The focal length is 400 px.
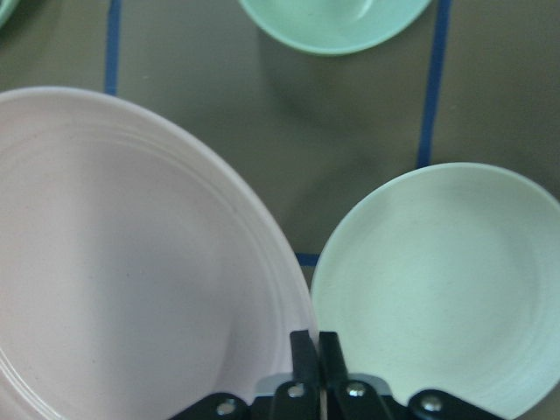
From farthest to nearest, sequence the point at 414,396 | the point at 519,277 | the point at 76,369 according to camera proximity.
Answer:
the point at 519,277 > the point at 76,369 > the point at 414,396

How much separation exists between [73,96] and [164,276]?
0.304 ft

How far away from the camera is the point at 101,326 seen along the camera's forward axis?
20.8cm

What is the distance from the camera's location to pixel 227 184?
0.566 feet

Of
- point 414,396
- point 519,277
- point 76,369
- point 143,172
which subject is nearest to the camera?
point 414,396

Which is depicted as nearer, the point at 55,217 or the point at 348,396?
the point at 348,396

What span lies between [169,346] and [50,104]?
0.411 feet

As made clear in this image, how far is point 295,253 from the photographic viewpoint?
31.0cm

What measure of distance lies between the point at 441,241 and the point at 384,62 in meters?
0.138

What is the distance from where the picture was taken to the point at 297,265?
0.173 m

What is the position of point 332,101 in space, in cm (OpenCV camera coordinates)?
(3.6, -8.0, 30.2)

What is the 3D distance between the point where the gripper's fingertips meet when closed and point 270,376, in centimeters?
4.0

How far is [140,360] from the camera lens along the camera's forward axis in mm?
207

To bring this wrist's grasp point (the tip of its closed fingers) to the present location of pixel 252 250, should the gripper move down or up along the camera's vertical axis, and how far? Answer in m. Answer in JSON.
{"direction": "up", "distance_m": 0.040}

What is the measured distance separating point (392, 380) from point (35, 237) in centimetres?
25.3

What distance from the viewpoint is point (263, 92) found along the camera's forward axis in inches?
11.88

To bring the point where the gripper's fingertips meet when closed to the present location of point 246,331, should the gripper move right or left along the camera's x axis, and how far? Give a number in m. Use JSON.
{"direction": "left", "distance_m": 0.030}

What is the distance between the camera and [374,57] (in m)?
0.300

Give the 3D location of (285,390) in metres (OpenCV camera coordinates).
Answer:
(0.001, 0.051, 0.114)

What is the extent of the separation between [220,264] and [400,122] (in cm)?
18.4

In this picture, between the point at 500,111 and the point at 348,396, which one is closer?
the point at 348,396

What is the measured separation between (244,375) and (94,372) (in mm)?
80

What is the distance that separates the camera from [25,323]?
207 mm

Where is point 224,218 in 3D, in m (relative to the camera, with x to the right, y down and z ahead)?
(-0.027, 0.004, 0.185)

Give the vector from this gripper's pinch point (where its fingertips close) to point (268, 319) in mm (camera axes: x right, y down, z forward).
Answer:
(-19, -7, 29)

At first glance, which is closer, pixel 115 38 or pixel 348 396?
pixel 348 396

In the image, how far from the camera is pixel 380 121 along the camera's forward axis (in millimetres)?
303
